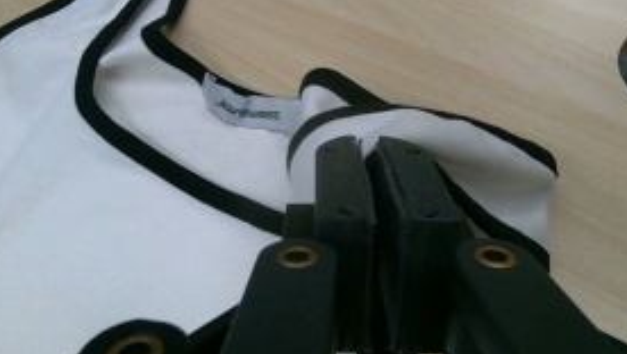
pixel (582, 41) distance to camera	20.3 centimetres
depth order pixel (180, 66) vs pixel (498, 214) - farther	Pixel (180, 66)
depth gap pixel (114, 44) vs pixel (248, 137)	3.6 centimetres
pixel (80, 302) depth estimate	19.2 centimetres
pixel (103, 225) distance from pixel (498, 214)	15.5 centimetres
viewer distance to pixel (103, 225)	20.6 centimetres
